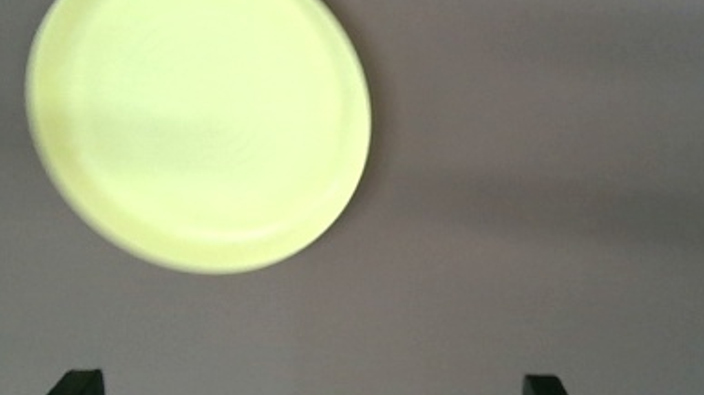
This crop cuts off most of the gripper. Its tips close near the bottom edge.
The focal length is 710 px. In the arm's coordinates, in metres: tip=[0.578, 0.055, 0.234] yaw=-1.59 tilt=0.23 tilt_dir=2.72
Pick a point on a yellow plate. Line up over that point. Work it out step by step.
Yellow plate: at (200, 112)
Spot straight below the gripper: (382, 106)
Offset right in the image ≈ -0.102 m
Offset up in the image ≈ -0.004 m
Image right, in the arm's axes = (cos(yaw), sin(yaw)) = (cos(-1.59), sin(-1.59)) = (-0.019, -1.000)
Image up, in the arm's axes = (-sin(yaw), cos(yaw)) = (1.000, -0.019)
Move = offset right × image right + offset up × image up = -0.102 × (-0.019, -1.000) + (-0.004) × (1.000, -0.019) = (-0.002, 0.102) m
Goal = tip + move = (0.578, 0.055) + (-0.002, 0.102) = (0.576, 0.157) m
Length of the move = √((-0.002)² + 0.102²) = 0.102 m
Already lined up (within 0.02 m)? 0.102 ≥ 0.02, so no
